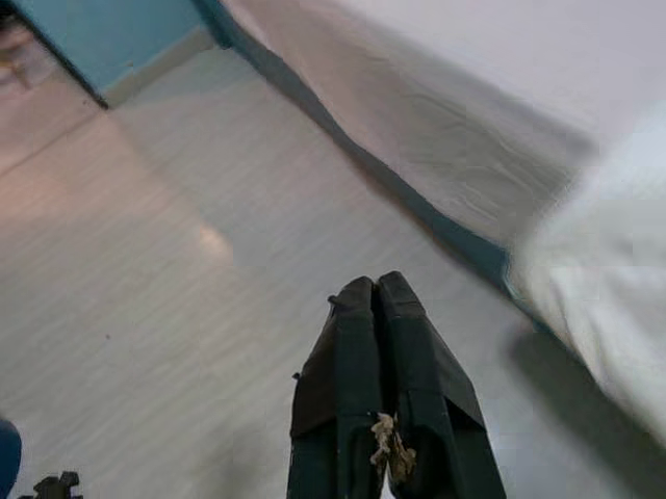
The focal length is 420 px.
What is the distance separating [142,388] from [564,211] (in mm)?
846

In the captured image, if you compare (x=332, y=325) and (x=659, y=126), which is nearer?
(x=332, y=325)

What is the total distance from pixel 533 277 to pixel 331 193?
0.671 m

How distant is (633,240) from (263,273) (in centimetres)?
72.0

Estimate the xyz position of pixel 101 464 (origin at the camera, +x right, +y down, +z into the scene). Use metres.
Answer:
(-0.449, 0.426, 0.806)

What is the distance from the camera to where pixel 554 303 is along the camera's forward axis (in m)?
0.310

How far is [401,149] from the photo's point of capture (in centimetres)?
59.1

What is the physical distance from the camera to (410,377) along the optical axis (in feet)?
0.222

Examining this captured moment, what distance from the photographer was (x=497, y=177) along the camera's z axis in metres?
0.438

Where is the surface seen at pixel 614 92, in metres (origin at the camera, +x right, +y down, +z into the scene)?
(0.229, -0.124, 0.342)

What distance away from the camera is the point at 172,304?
3.064ft

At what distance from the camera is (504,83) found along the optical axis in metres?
0.390

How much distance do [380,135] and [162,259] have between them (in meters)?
0.647

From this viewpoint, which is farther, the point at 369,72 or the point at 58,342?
the point at 58,342

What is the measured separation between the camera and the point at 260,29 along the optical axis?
2.690ft

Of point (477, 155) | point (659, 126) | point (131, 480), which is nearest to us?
point (659, 126)

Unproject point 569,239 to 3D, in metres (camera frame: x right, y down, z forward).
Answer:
(0.169, -0.003, 0.300)

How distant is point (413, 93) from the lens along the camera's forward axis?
1.608 ft

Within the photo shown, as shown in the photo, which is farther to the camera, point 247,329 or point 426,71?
point 247,329

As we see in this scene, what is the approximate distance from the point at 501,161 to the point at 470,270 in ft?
1.278

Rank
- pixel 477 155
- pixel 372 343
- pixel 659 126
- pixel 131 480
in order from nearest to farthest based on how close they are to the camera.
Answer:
pixel 372 343
pixel 659 126
pixel 477 155
pixel 131 480

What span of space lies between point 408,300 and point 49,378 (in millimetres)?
1102

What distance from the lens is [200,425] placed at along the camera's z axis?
2.569 ft
